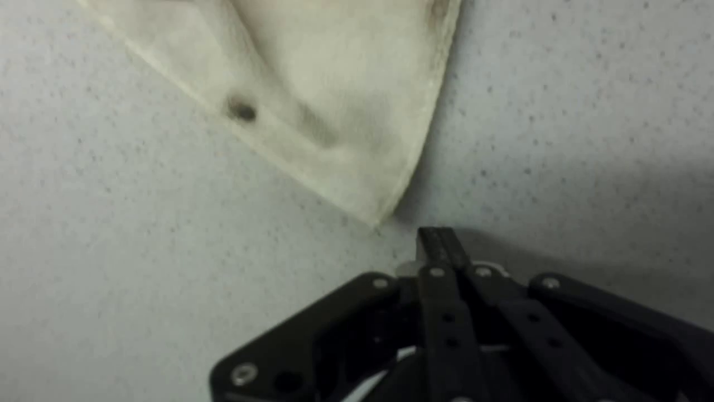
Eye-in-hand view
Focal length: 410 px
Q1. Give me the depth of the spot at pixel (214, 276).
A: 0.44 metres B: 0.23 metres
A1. B: 0.23 metres

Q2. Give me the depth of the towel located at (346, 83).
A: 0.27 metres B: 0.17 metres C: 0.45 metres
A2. B: 0.17 metres

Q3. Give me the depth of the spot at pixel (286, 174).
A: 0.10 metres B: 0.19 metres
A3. B: 0.19 metres

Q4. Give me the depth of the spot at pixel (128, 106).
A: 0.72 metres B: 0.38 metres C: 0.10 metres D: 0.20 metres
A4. D: 0.20 metres

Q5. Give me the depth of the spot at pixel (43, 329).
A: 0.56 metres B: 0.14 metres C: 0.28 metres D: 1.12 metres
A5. C: 0.28 metres

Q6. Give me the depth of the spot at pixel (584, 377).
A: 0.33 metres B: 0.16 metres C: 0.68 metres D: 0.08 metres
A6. D: 0.08 metres

